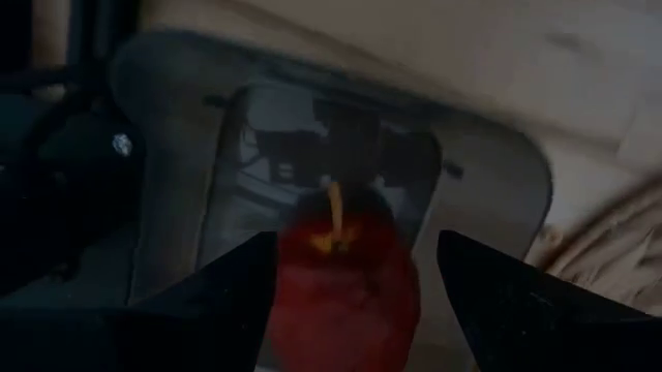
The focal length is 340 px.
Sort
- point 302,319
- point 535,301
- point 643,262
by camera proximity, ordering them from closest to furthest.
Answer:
point 535,301
point 302,319
point 643,262

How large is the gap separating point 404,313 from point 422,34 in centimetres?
13.3

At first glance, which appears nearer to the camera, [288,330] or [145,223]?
[288,330]

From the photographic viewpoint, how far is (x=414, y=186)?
189 mm

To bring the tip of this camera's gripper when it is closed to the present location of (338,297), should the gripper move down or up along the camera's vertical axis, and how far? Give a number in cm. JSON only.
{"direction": "down", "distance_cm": 2.4}

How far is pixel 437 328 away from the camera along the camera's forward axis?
215 mm

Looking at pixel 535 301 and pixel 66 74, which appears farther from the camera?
pixel 66 74

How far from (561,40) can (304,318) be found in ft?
0.591

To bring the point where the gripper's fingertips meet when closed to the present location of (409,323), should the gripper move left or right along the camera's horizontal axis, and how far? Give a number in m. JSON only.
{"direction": "right", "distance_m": 0.021}

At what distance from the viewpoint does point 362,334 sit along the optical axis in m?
0.135

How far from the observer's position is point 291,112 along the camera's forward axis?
18.2cm

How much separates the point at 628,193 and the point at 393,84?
14.2 centimetres

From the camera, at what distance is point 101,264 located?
0.615ft

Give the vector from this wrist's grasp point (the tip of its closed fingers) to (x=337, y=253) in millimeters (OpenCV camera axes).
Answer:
(-8, 7, 28)

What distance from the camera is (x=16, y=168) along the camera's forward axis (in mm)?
154

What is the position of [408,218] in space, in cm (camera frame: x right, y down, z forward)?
(4.4, 1.7, 19.5)

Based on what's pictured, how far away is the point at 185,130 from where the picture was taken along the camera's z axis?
18.9 centimetres

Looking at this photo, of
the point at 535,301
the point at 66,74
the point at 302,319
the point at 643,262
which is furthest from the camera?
the point at 643,262

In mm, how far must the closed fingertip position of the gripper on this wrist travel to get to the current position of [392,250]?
33

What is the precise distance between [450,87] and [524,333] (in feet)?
0.449

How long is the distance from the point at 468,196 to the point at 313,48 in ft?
0.384

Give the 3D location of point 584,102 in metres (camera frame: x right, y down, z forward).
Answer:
(0.130, -0.045, 0.171)

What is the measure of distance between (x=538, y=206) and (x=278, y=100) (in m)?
0.156

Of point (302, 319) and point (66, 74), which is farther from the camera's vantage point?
point (66, 74)

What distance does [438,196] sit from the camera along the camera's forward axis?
7.50 inches

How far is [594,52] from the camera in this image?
164 millimetres

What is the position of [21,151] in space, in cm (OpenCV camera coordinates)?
(-14.8, -1.8, 15.7)
